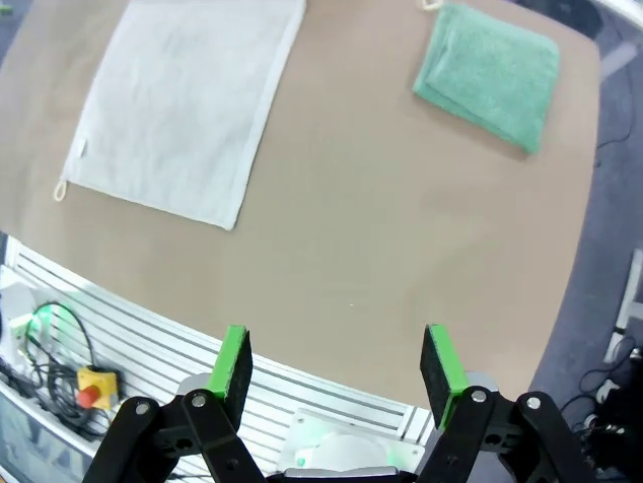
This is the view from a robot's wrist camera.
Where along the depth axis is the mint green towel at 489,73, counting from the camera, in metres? 0.409 m
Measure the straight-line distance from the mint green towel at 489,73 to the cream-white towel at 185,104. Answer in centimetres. 42.2 cm
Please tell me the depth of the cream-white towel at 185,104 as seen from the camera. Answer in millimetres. 482 mm
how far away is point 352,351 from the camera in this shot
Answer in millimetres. 449 mm
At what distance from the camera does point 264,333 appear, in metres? 0.463 m
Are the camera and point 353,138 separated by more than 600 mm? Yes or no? No
